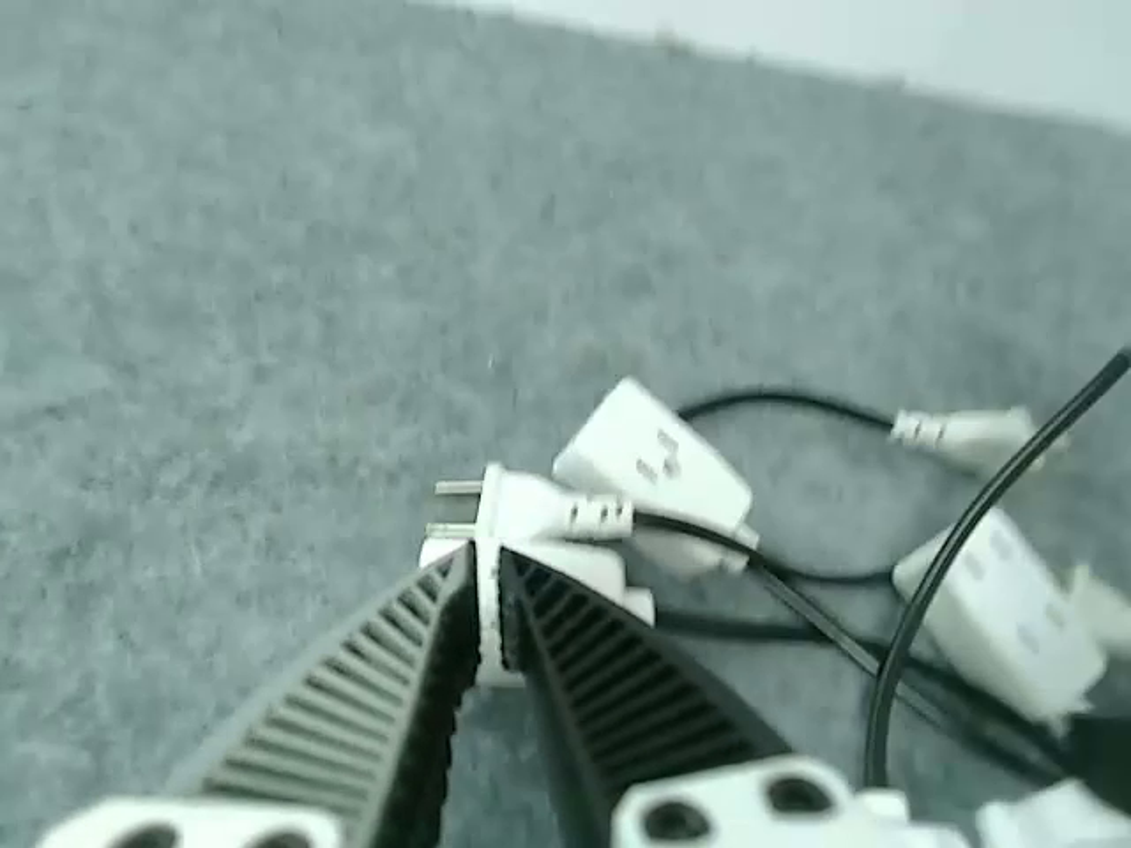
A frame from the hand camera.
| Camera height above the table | 19.1 centimetres |
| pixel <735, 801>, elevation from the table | 11.6 centimetres |
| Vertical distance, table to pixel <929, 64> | 1.5 centimetres |
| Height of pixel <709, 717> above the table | 10.6 centimetres |
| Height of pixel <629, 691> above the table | 10.0 centimetres |
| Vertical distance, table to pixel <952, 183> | 0.0 centimetres |
